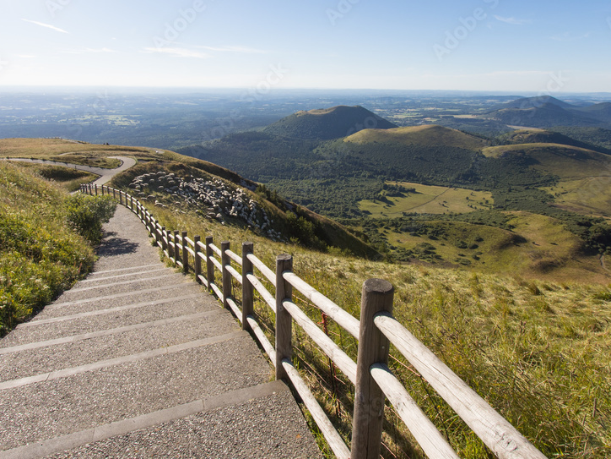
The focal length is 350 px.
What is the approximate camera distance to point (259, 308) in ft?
18.9

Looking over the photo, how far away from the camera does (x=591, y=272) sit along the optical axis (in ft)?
224

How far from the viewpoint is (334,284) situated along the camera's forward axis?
7.49m

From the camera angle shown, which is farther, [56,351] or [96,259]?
[96,259]

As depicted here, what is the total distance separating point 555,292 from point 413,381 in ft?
30.0

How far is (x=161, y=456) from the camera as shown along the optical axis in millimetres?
2900

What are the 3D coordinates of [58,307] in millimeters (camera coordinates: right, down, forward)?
(-4807, 1511, 6488)

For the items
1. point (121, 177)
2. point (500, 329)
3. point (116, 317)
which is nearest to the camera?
point (500, 329)

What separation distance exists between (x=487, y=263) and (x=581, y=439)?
88.8m

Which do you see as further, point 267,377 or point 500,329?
point 500,329

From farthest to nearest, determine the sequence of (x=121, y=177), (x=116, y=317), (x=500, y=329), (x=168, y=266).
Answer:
(x=121, y=177) → (x=168, y=266) → (x=116, y=317) → (x=500, y=329)

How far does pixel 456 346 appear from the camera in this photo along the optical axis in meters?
3.77

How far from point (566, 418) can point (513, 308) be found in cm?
582

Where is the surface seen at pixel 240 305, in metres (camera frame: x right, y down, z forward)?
(-1.14, 1.30, 5.89)

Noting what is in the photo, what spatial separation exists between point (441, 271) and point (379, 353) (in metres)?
11.7

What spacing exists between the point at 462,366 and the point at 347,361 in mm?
1311

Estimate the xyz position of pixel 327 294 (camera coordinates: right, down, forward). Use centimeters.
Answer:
(38, 115, 617)

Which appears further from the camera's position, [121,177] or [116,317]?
[121,177]

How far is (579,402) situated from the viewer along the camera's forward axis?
2.90 metres

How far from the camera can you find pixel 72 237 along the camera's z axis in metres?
11.1

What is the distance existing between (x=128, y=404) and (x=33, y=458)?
875mm

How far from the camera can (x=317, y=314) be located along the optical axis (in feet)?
17.6

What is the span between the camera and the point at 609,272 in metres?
70.4
